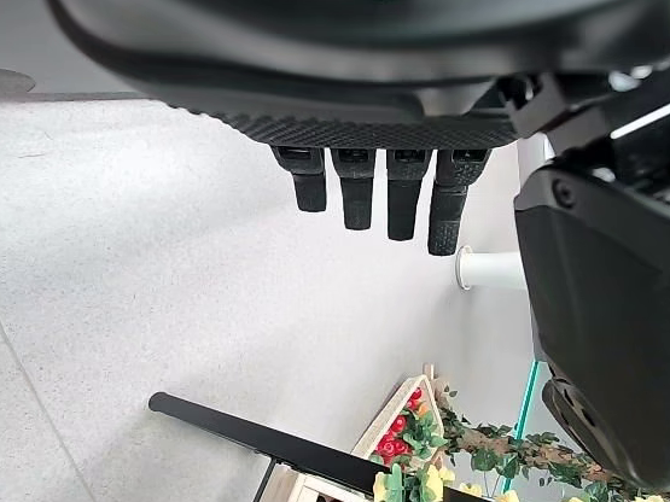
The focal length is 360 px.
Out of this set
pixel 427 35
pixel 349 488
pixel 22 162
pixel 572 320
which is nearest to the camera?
pixel 427 35

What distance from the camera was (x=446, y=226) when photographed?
0.158 m

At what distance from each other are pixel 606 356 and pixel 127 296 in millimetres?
696

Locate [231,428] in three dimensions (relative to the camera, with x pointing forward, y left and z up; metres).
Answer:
(0.525, 0.143, -0.249)

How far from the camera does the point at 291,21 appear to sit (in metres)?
0.045

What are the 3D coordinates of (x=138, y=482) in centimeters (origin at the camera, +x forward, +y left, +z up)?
(63.3, 32.3, -38.3)

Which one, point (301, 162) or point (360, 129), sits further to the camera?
point (301, 162)

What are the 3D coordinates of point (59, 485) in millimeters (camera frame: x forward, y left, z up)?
(552, 391, -336)

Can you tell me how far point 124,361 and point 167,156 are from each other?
0.360 m

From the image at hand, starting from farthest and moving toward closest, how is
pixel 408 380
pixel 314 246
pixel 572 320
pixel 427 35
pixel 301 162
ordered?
pixel 408 380 > pixel 314 246 > pixel 301 162 > pixel 572 320 > pixel 427 35

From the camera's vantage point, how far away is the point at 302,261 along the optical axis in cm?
95.7

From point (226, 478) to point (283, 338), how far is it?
0.302 m

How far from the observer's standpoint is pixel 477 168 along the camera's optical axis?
114 mm

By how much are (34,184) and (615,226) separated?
2.240 feet

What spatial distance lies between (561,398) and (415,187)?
0.093m

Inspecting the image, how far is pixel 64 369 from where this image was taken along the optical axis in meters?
0.566

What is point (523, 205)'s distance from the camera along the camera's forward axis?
0.220 ft

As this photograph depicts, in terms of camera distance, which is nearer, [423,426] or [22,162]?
[22,162]

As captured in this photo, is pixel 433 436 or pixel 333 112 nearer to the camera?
pixel 333 112

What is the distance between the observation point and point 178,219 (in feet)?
2.331

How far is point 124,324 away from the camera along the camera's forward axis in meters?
0.634

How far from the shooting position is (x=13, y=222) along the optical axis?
533mm

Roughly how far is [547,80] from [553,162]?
14mm
